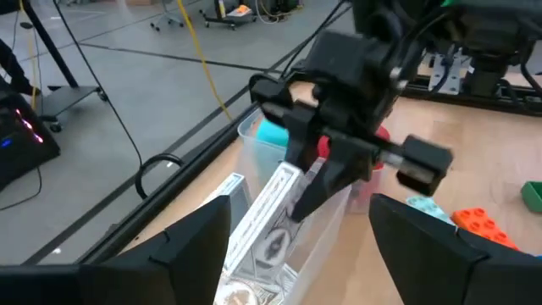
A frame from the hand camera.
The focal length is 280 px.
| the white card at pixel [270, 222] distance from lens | 0.21 meters |
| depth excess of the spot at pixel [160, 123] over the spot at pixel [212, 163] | 1.83 meters |
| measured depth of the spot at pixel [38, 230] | 1.50 meters |
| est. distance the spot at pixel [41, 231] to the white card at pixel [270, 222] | 1.83 meters |
